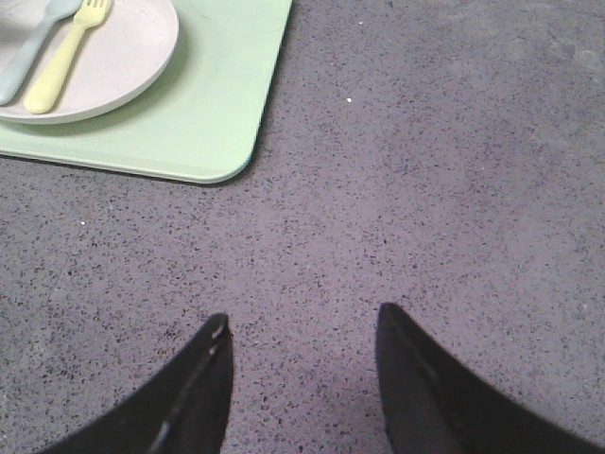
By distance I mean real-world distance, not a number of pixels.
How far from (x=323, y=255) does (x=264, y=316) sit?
6.0 cm

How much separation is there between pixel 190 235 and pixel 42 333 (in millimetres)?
108

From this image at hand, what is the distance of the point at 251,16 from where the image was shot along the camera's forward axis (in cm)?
46.2

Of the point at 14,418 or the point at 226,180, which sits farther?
the point at 226,180

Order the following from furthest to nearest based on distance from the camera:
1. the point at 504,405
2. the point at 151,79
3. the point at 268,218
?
the point at 151,79 > the point at 268,218 > the point at 504,405

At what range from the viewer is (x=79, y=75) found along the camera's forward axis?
0.410m

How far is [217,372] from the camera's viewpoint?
95 mm

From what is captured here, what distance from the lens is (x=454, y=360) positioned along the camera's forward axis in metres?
0.088

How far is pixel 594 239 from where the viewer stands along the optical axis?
341 millimetres

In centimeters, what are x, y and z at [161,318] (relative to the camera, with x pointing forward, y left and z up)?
(29.6, 8.8, -6.5)

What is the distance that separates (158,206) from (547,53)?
39.1cm

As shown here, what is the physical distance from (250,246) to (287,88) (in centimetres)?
16.2

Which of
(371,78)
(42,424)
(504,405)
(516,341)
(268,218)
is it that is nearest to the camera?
(504,405)

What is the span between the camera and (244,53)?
43.2 centimetres

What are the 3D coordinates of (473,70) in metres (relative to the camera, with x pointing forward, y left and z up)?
(0.436, -0.161, 0.135)

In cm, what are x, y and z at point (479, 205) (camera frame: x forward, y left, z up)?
(35.3, -13.6, 0.8)

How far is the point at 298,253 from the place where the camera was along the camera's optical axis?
0.325 metres

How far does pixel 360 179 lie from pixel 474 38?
0.710 ft

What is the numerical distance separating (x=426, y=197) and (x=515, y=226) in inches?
2.62

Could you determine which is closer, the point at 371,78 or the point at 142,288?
the point at 142,288

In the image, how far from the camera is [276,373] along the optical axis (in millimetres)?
281

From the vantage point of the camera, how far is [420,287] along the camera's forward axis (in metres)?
0.315

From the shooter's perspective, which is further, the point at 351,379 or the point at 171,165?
the point at 171,165
